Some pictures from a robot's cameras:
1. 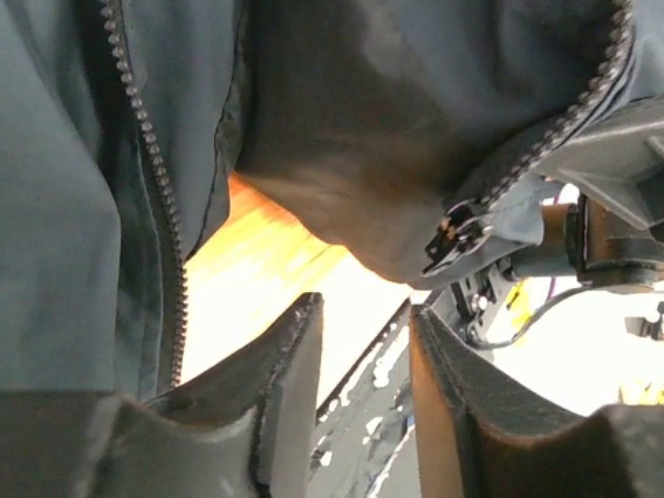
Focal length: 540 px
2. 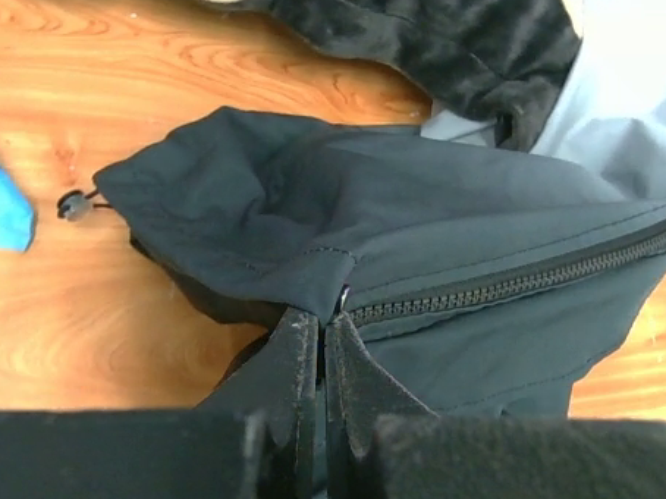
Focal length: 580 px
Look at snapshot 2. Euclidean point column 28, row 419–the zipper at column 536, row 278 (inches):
7.9
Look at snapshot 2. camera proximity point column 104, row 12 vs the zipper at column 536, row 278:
zipper at column 536, row 278
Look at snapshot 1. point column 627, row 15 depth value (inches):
4.4
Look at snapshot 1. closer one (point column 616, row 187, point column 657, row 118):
point column 657, row 118
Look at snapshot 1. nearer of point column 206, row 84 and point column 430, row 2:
point column 430, row 2
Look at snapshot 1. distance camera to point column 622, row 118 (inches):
5.1
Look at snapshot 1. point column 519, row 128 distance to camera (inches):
5.4
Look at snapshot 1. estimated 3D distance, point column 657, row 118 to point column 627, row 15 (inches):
1.3
